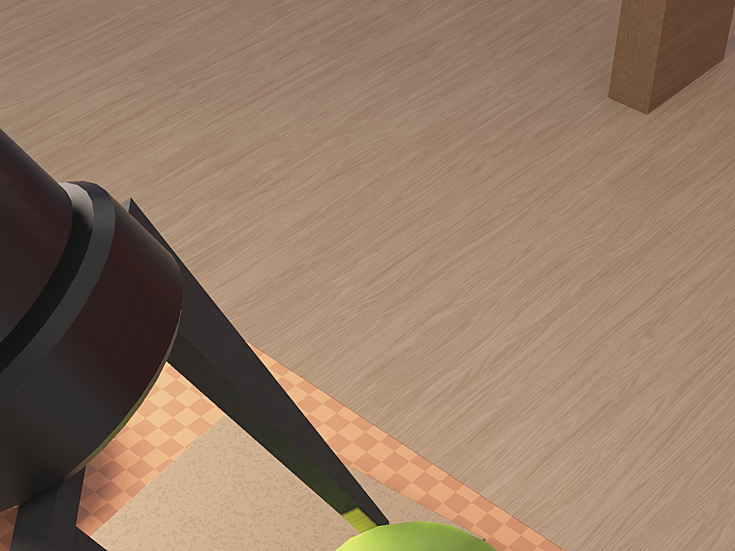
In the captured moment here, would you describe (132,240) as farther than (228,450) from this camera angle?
No

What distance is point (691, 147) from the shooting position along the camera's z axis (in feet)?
9.096

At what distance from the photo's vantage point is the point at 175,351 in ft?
1.115

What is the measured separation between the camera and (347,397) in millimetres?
2213

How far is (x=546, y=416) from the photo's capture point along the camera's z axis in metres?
2.185

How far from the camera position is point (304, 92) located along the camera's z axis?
2911 mm

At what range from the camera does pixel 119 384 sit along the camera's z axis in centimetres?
26.2

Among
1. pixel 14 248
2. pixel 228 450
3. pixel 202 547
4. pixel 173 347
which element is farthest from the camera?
pixel 228 450

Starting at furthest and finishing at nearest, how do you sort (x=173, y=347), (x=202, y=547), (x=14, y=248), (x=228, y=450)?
(x=228, y=450) → (x=202, y=547) → (x=173, y=347) → (x=14, y=248)

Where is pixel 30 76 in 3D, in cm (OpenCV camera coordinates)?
(-72.0, -42.5, 294.8)

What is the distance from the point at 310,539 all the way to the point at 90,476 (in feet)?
0.517

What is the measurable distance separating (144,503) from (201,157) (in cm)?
195.0

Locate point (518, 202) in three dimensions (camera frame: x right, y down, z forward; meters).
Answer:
(0.287, -0.138, 2.622)

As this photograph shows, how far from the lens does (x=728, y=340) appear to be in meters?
2.329

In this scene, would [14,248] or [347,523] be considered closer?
[14,248]

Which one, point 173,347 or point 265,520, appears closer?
point 173,347

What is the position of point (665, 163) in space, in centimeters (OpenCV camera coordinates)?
(58.8, -22.2, 272.9)

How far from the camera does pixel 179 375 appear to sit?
93.5cm

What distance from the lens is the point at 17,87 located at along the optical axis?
2914 millimetres

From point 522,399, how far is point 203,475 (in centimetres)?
142.3

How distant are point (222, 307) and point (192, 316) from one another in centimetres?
204.4

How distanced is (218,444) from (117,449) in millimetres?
73

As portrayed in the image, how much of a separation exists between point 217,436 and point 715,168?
2035mm
